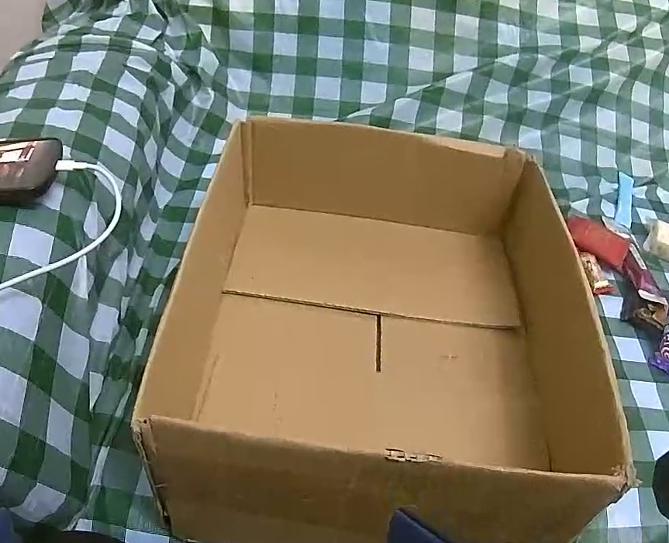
The spot at pixel (421, 297): more than 40 inches from the lens or not? (yes/no) Answer: no
camera to the spot at pixel (452, 62) distance pls Answer: 28.8 inches
Guess how far the spot at pixel (664, 450) is from the lens. Answer: 16.6 inches
Checking: how far is the spot at pixel (343, 216) from my camera right now? Answer: 22.7 inches
